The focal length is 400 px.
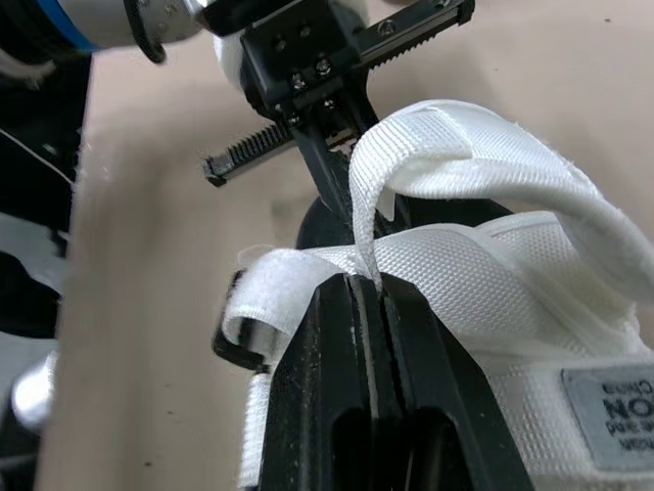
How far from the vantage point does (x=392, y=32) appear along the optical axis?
0.470ft

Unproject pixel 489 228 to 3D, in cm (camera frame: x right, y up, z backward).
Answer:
(5.1, 0.6, -12.4)

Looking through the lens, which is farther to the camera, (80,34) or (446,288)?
(80,34)

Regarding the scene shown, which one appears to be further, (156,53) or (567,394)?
(156,53)

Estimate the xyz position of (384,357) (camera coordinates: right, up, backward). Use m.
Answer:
(0.010, -0.018, -0.066)

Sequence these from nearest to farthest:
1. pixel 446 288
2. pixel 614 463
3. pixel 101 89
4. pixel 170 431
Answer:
pixel 614 463, pixel 446 288, pixel 170 431, pixel 101 89

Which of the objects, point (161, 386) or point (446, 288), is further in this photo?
point (161, 386)

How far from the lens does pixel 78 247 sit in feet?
0.805

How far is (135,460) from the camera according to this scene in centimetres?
16.6

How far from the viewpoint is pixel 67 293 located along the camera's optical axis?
227 mm

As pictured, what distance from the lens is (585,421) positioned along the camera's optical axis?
7.6 centimetres

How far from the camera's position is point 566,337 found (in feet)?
0.324

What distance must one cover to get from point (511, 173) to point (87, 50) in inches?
8.50

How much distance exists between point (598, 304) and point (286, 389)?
8.4cm

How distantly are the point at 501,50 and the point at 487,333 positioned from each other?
0.704 feet

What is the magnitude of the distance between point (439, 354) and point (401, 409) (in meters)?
0.011

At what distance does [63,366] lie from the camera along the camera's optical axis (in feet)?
0.657

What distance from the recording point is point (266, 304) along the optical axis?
9.3 centimetres

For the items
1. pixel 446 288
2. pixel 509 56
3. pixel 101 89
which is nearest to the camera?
pixel 446 288

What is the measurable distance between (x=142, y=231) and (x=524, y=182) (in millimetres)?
217

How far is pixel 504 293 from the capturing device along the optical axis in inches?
4.23

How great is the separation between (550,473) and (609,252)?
5.1cm

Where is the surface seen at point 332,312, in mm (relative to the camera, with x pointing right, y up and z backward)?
(1, -12, -72)
